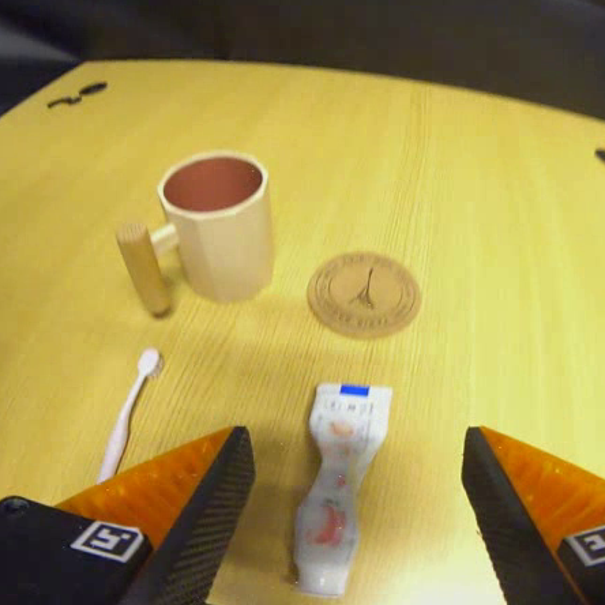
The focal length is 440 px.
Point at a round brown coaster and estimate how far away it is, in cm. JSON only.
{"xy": [364, 293], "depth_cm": 34.1}
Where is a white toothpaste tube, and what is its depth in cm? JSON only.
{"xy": [337, 481], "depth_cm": 20.7}
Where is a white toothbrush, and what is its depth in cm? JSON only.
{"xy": [130, 410], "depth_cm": 24.7}
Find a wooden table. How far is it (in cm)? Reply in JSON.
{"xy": [536, 316], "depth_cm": 32.9}
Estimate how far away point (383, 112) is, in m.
0.574
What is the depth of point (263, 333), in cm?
31.1
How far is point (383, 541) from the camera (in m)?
0.200
